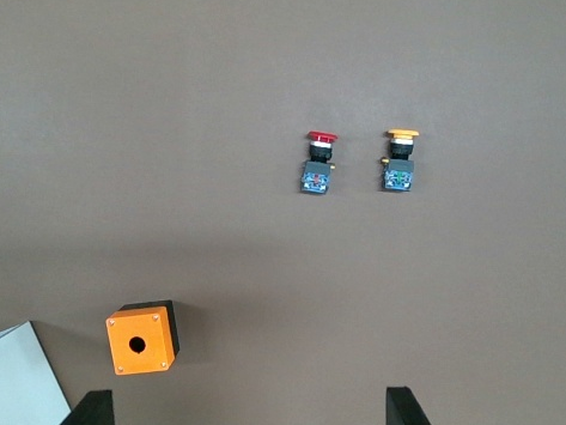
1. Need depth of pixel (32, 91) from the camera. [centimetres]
About 62.0 cm
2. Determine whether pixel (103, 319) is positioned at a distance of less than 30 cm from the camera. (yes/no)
No
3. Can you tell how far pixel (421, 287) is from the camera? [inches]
About 24.8 in
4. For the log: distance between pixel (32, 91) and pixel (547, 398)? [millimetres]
About 826 mm
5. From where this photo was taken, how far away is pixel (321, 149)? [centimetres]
About 59.3 cm
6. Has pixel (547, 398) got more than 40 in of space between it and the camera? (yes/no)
No
